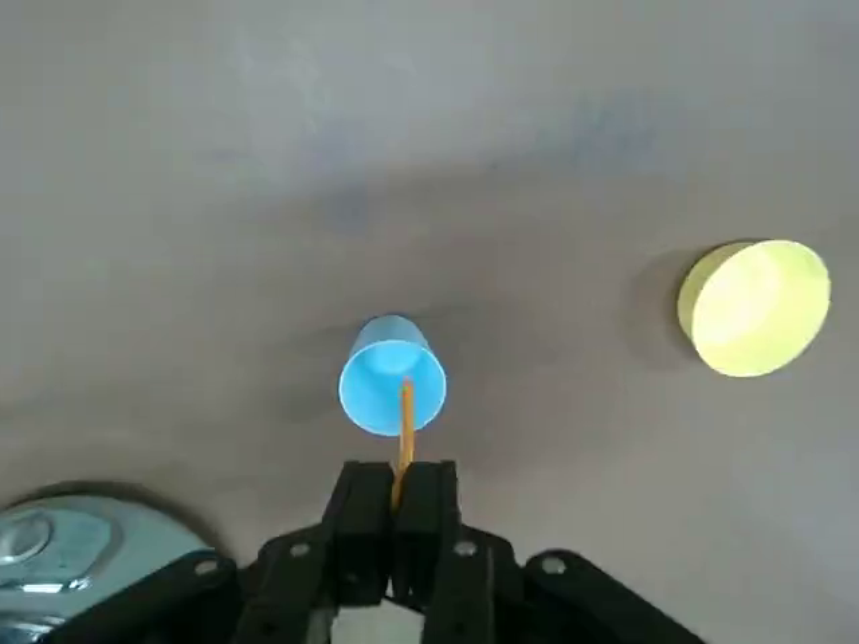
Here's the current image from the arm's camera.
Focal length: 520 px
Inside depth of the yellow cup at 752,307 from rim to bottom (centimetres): 4 centimetres
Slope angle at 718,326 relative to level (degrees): 13 degrees
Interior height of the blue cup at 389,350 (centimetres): 8 centimetres
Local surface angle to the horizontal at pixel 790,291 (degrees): 65 degrees
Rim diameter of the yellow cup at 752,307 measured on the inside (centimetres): 11 centimetres
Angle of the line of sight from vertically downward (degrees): 21 degrees
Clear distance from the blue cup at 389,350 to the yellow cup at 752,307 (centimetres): 21 centimetres
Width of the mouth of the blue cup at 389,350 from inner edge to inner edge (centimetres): 7 centimetres
